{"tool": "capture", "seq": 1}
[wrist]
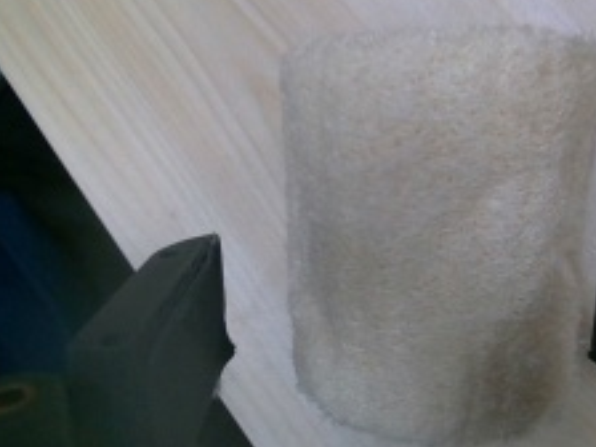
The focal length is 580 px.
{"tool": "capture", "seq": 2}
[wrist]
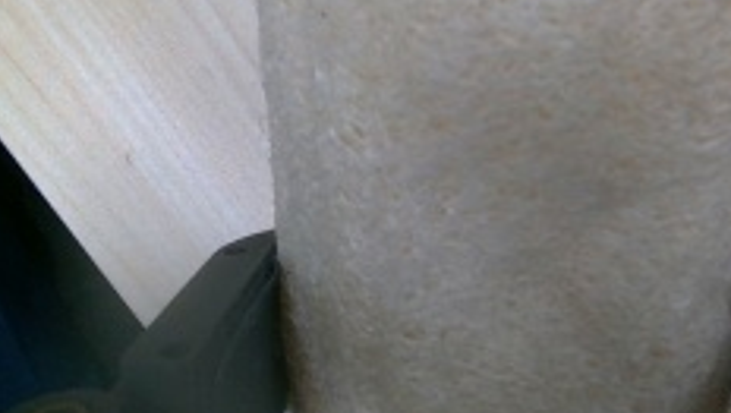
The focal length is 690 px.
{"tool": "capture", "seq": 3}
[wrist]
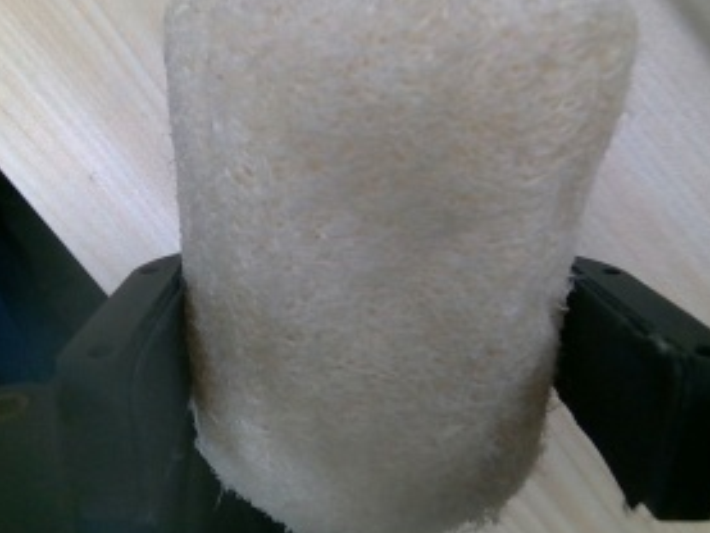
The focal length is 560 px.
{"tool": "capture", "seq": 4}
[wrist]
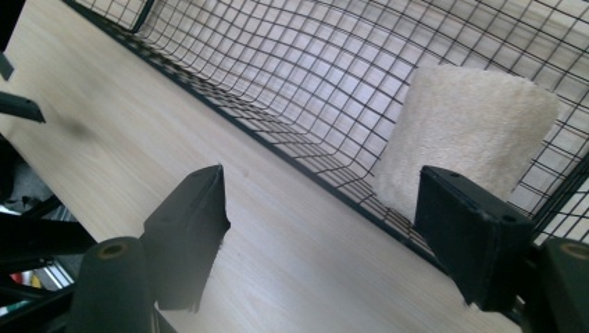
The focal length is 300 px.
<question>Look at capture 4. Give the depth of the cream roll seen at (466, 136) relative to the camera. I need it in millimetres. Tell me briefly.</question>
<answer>131 mm, roughly.</answer>
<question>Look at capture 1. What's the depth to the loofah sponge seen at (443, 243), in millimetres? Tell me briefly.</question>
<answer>Roughly 98 mm.</answer>
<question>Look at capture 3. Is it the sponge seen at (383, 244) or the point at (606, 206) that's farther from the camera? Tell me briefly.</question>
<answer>The point at (606, 206), by depth.</answer>
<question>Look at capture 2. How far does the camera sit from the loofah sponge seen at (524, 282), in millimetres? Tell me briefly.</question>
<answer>About 66 mm.</answer>
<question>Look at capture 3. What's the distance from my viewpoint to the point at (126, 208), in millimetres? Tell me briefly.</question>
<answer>That's 167 mm.</answer>
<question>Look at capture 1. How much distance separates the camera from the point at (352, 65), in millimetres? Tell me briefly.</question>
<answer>Around 101 mm.</answer>
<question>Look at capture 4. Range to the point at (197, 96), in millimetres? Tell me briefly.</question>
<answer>Approximately 166 mm.</answer>
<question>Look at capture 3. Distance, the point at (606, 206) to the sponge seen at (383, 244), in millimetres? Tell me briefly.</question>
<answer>I get 100 mm.</answer>
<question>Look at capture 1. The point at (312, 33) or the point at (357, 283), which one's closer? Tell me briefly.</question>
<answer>The point at (357, 283), by the look of it.</answer>
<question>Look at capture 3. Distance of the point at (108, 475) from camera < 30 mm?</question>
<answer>No</answer>
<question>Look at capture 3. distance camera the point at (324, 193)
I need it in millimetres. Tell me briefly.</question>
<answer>Approximately 63 mm.</answer>
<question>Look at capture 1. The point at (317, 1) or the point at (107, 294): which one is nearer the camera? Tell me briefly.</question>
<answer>Should be the point at (317, 1).</answer>
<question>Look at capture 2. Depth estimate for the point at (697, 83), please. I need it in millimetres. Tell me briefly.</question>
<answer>Close to 57 mm.</answer>
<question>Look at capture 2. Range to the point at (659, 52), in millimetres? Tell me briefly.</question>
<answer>The depth is 56 mm.</answer>
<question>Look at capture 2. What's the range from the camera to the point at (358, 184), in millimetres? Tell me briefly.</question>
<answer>I'd estimate 68 mm.</answer>
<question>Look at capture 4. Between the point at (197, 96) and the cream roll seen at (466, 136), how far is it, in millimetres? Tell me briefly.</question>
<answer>About 136 mm, straight-line.</answer>
